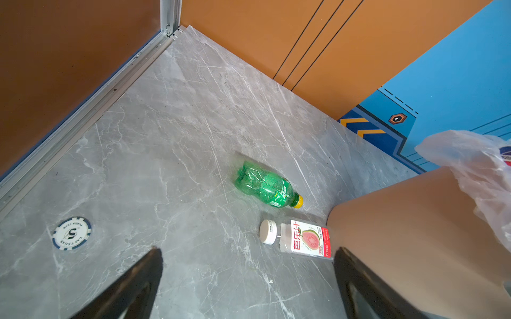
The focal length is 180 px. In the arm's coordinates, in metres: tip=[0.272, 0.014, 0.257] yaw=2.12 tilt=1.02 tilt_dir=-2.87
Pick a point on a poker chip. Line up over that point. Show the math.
Poker chip: pixel (71, 233)
Where the gripper would land: (186, 260)
Error right in the picture ≈ -0.159 m
Error up in the picture ≈ 0.032 m
Picture right, in the arm's axes = (cos(yaw), sin(yaw)) = (cos(2.12), sin(2.12)) = (-0.522, 0.853)
Picture up, in the arm's axes = (-sin(yaw), cos(yaw)) = (-0.853, -0.522)
Move = error right · picture right + error up · picture up = -0.159 · (-0.522, 0.853) + 0.032 · (-0.853, -0.522) = (0.056, -0.152) m
New position = tip + move = (0.272, 0.014) + (0.056, -0.152) = (0.328, -0.138) m
Length of the move = √(0.056² + (-0.152)²) = 0.162 m
Lined up before moving (within 0.02 m)? 0.162 ≥ 0.02, so no
